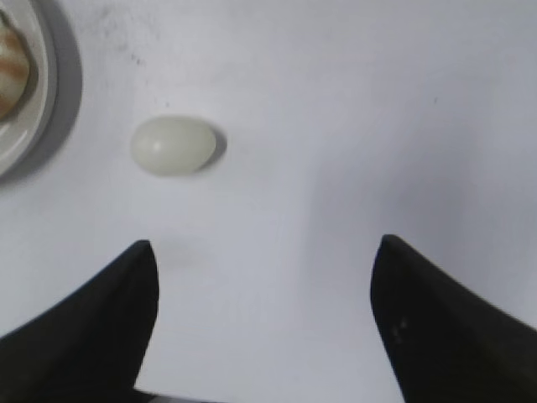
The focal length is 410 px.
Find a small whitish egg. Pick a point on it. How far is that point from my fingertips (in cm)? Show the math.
Where the fingertips would meet: at (266, 272), depth ≈ 12.1 cm
Small whitish egg: at (170, 146), depth ≈ 27.0 cm
Ahead = object depth - fingertip depth = 27.0 - 12.1 = 14.9 cm
Right of the fingertips ≈ -6.4 cm
Down from the fingertips ≈ -5.2 cm
Total distance = √(ahead² + right² + down²) = √(14.9² + (-6.4)² + (-5.2)²) = 17.0 cm
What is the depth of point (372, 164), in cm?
30.9
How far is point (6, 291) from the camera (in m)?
0.340
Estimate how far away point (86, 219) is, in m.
0.326
